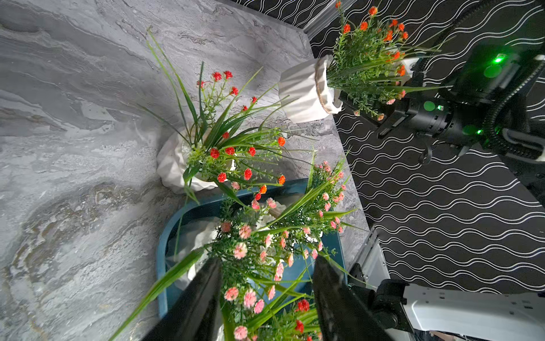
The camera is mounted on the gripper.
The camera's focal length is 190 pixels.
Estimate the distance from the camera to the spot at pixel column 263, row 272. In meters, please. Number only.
0.170

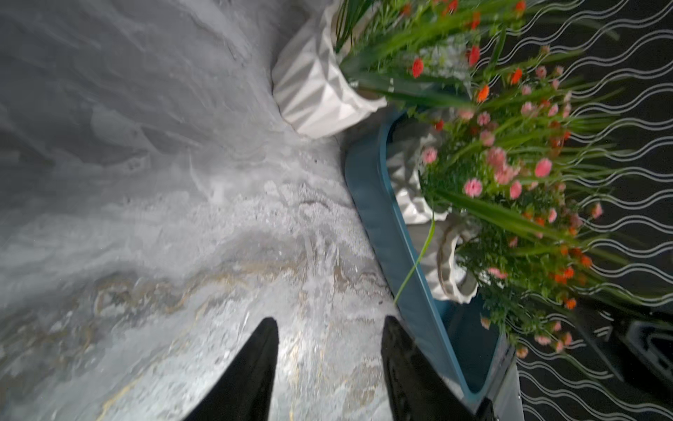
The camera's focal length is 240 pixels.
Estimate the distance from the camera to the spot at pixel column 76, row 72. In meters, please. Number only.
0.139

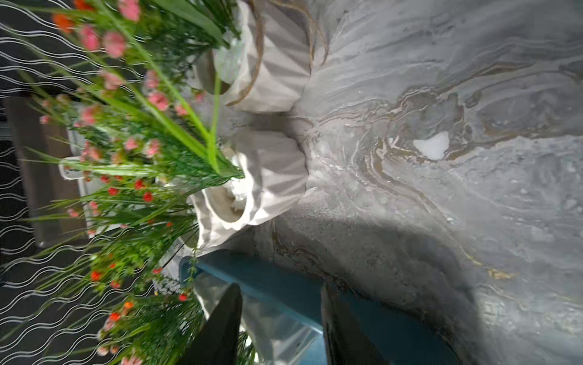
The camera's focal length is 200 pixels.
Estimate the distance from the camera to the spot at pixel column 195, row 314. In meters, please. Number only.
0.268

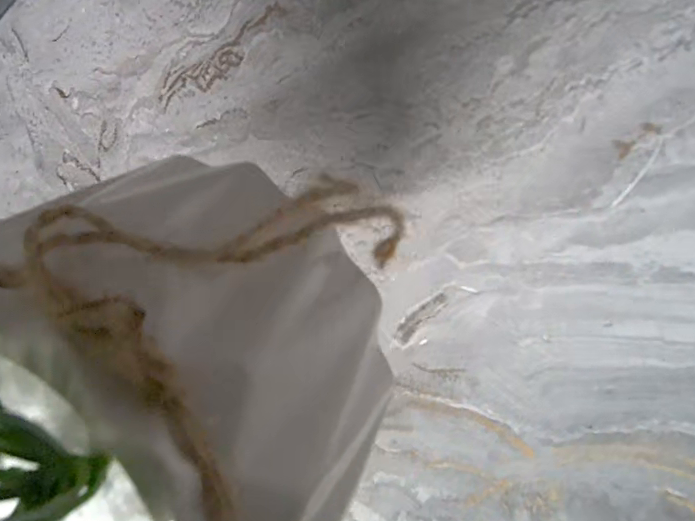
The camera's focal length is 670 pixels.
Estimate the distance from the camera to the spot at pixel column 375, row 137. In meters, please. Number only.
0.228

